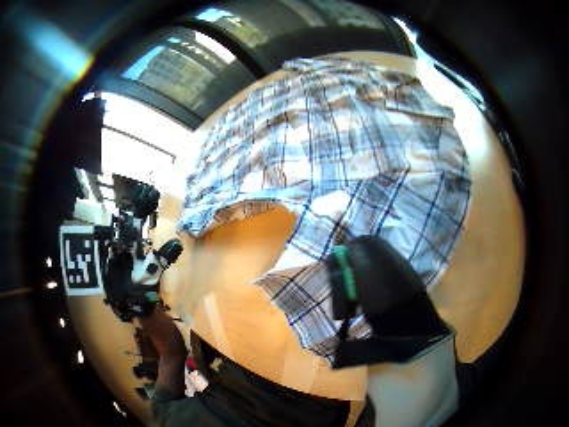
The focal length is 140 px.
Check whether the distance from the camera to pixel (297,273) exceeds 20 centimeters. No
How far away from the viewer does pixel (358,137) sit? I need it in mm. Approx. 113 millimeters
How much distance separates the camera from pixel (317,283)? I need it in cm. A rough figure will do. Approx. 11 centimeters
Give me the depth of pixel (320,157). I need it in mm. Approx. 133 millimeters
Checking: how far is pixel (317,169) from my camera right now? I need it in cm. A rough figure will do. Approx. 13 centimeters
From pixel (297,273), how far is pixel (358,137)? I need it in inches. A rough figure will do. Approx. 6 inches
